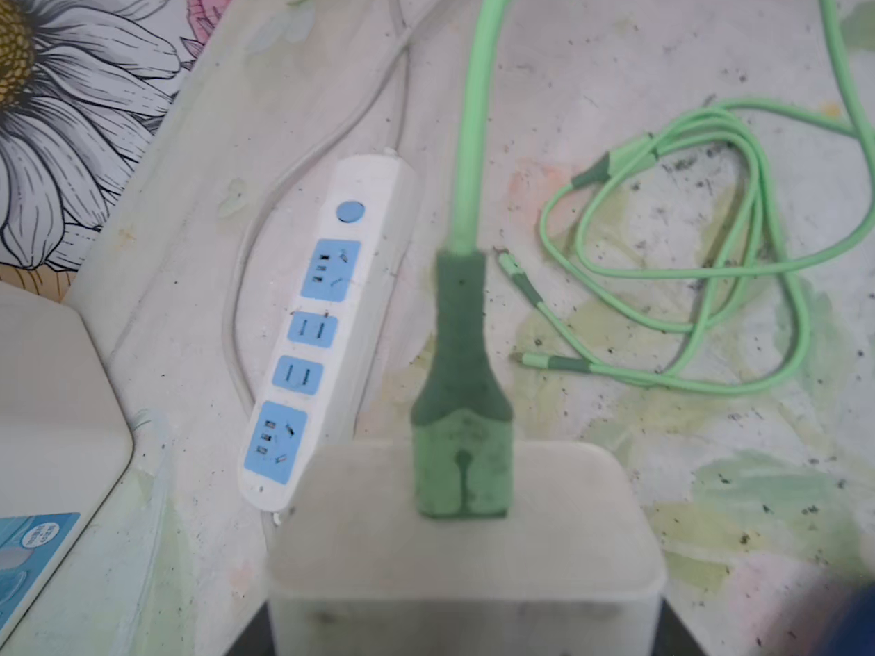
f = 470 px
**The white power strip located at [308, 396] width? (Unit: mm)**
52 mm.

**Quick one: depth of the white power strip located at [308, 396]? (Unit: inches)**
9.6 in.

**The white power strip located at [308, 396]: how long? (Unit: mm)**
191 mm.

